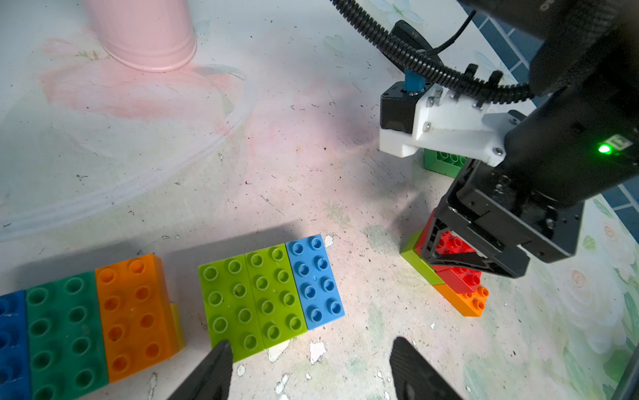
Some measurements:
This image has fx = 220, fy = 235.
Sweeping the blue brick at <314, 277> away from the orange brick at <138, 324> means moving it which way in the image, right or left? right
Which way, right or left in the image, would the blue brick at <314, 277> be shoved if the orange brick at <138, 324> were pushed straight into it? right
